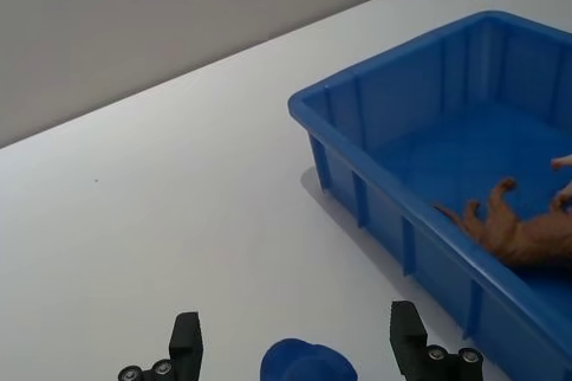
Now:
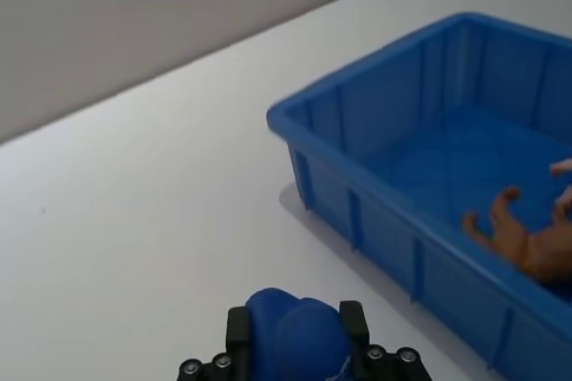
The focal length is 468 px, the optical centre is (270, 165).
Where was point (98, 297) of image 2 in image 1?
[136, 255]
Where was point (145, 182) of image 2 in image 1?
[185, 160]
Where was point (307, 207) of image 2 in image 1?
[324, 188]
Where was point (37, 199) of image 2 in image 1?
[92, 170]
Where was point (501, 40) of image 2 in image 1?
[521, 39]
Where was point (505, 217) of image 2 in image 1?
[499, 204]
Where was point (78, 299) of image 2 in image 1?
[120, 256]
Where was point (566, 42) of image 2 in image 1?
out of view
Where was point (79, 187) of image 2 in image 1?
[128, 162]
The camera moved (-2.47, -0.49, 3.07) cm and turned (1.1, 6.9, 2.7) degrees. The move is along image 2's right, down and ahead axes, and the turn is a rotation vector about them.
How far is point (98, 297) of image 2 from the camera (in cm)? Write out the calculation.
Match in image 1: (136, 255)
Lens distortion: small
With the camera's turn undone = (136, 255) rotated by (-1.1, -6.9, -2.7) degrees = (77, 276)
Parallax in x = 77 - 98 = -21 px
Pixels from centre = 77 - 270 = -193 px
Depth = (focal length * move right - pixels from centre * move ahead) / parallax = (468 * (-2.47) - (-193) * 3.07) / (-21) = (-1155.96 - (-592.51)) / (-21) = -563.45 / (-21) = 26.8 cm
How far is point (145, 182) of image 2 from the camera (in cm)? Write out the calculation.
Match in image 1: (185, 160)
Lens distortion: small
With the camera's turn undone = (185, 160) rotated by (-1.1, -6.9, -2.7) degrees = (125, 174)
Parallax in x = 125 - 145 = -20 px
Pixels from centre = 125 - 270 = -145 px
Depth = (focal length * move right - pixels from centre * move ahead) / parallax = (468 * (-2.47) - (-145) * 3.07) / (-20) = (-1155.96 - (-445.15)) / (-20) = -710.81 / (-20) = 35.5 cm
